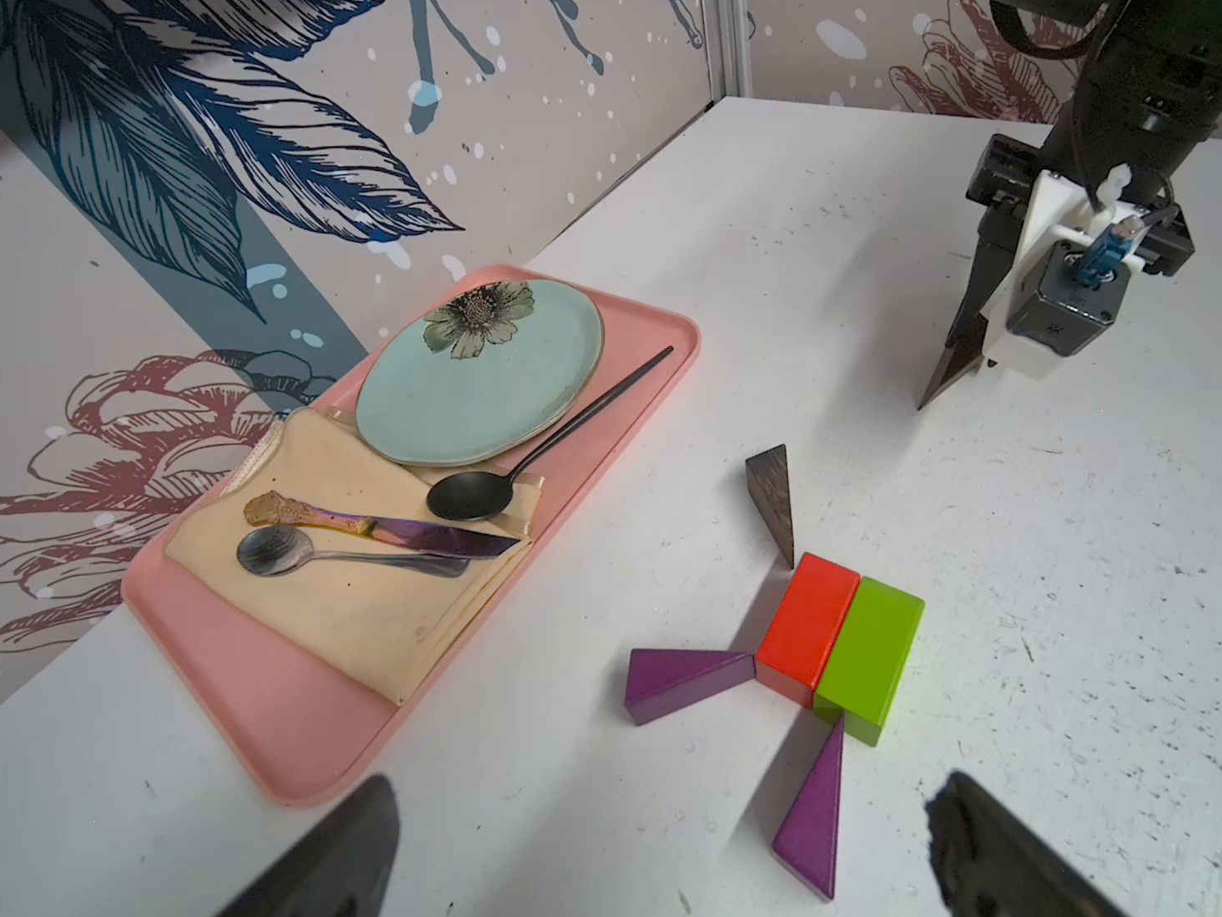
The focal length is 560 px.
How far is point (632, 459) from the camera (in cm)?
38.3
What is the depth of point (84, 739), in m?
0.333
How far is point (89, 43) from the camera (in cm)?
32.3
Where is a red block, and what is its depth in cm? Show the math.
Pixel: (818, 598)
Edges: (775, 617), (834, 640)
Size in the image = sqrt((834 - 775)^2 + (640 - 617)^2) = 63 px
True size: about 2.8 cm
Depth = focal length * true size / size in the image = 560 * 2.8 / 63 = 24.9 cm
